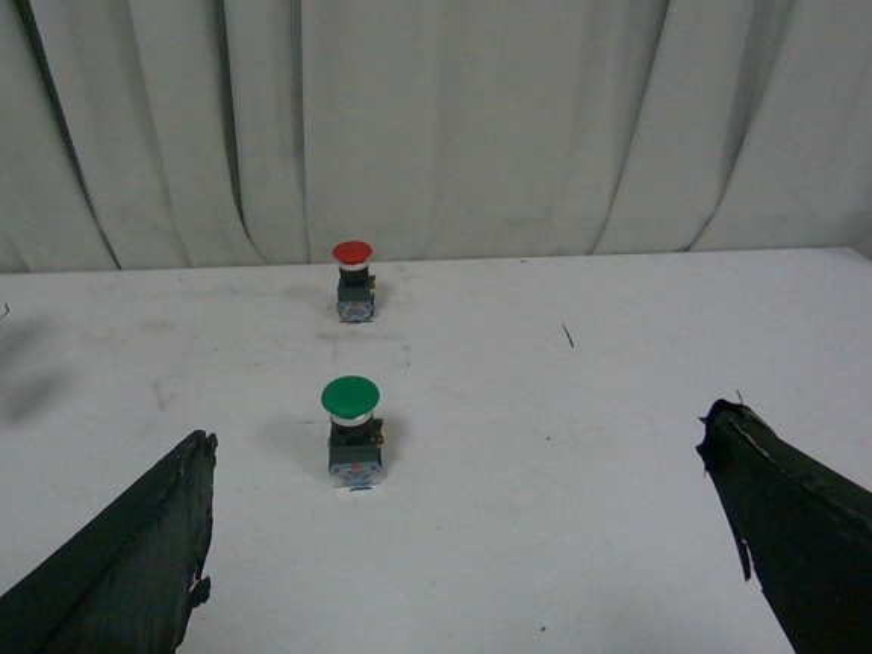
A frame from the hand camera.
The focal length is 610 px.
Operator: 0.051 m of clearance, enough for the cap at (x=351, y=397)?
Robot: yes
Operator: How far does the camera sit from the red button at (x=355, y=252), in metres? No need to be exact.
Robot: Its depth is about 0.57 m.
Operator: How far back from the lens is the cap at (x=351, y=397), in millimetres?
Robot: 388 mm or so.
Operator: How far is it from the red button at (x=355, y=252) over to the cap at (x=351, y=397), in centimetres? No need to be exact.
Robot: Around 21 cm, point to point.
